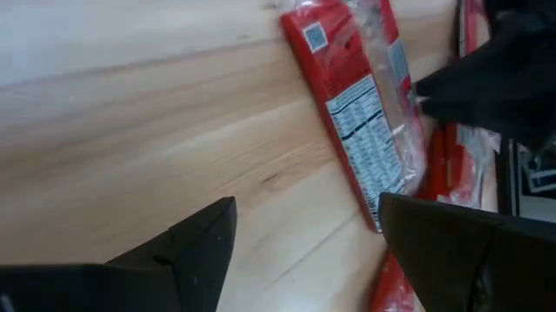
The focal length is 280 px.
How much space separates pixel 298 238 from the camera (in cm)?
19.5

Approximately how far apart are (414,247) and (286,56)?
145mm

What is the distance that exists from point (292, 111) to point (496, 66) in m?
0.15

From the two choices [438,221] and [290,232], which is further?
[290,232]

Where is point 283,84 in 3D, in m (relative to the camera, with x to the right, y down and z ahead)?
(0.003, -0.046, 0.185)

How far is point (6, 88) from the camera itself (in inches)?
3.63

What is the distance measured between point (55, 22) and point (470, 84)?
248 mm

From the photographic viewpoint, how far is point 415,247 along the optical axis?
80 mm

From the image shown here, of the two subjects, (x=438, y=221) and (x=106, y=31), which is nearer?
(x=438, y=221)

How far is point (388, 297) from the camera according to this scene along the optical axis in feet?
0.75

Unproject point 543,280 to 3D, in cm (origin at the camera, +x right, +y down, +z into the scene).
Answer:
(4.2, 2.0, 4.4)

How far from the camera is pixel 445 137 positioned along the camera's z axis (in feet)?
0.95

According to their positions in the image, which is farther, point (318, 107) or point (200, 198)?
point (318, 107)

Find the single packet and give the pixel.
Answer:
(357,112)

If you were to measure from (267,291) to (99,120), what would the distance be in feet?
0.44

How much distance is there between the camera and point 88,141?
0.11 meters

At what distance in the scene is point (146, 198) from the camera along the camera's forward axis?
0.404 ft

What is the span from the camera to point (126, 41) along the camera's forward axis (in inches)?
4.63
